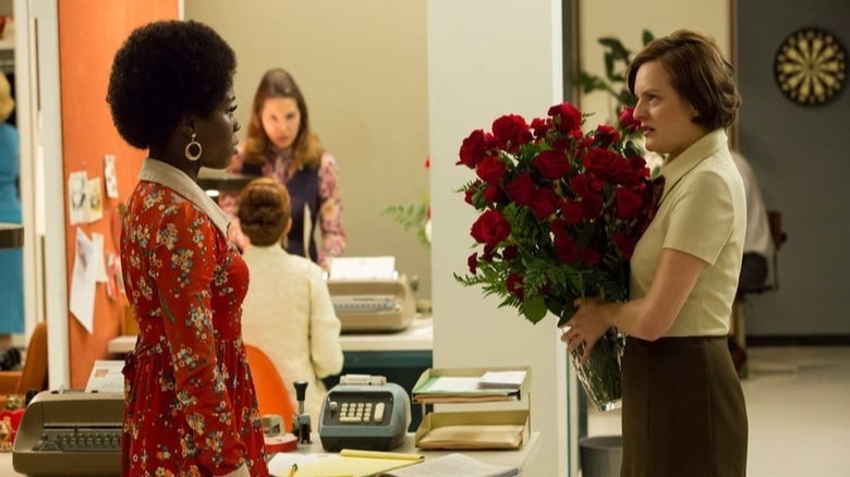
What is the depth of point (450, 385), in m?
5.278
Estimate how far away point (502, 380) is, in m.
5.224
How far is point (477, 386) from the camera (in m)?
5.091
